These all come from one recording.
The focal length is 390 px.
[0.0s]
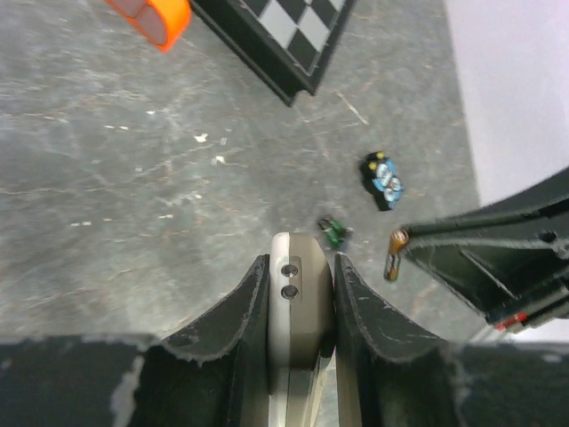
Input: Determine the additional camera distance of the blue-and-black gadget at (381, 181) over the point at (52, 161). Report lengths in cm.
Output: 21.9
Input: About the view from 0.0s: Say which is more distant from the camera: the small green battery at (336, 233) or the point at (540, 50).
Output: point at (540, 50)
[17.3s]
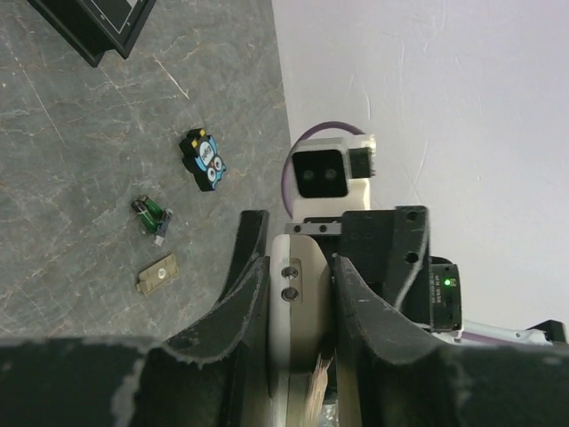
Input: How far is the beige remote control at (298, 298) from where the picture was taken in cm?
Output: 11.6
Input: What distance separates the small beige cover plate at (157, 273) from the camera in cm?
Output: 41.4
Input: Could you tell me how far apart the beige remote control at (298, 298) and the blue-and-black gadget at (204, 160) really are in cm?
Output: 38.5
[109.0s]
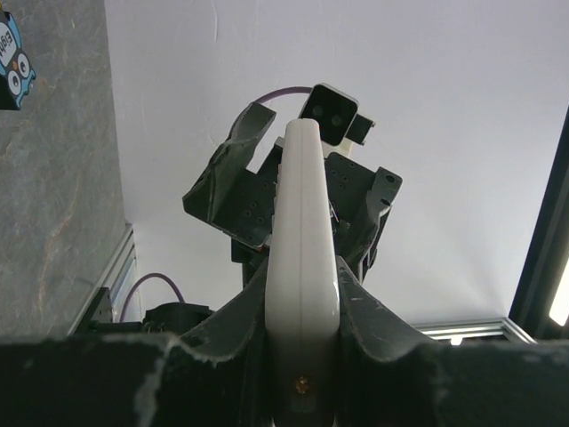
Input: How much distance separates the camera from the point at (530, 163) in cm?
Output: 83.3
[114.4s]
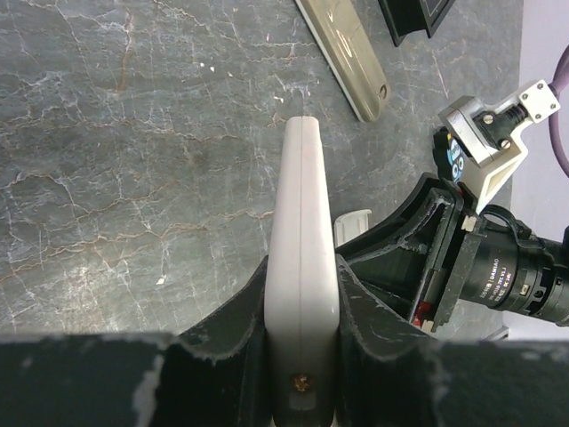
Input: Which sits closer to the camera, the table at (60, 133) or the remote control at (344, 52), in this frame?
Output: table
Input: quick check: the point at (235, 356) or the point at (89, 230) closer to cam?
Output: point at (235, 356)
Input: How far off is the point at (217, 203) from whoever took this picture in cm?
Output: 24.9
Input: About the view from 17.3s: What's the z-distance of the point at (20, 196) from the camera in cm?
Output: 29.1
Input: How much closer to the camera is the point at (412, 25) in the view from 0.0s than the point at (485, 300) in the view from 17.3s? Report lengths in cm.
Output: 13.3
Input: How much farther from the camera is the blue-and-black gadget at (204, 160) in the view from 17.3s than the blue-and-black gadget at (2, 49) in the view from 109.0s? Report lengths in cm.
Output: 19.0
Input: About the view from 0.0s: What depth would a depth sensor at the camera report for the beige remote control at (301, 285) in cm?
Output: 11.8
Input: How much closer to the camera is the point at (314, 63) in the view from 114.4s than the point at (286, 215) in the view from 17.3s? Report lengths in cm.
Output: 45.3
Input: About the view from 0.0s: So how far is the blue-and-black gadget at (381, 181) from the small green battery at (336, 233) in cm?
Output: 10.5
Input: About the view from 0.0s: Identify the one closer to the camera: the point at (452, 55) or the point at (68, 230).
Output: point at (68, 230)
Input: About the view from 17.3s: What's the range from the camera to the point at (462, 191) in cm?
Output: 74.0
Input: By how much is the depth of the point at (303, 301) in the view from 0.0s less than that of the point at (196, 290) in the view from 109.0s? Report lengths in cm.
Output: 71.7
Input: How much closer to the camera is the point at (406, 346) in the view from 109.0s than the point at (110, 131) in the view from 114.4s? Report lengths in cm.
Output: 13.4
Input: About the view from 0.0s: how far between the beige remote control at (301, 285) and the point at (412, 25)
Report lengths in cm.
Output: 64.8
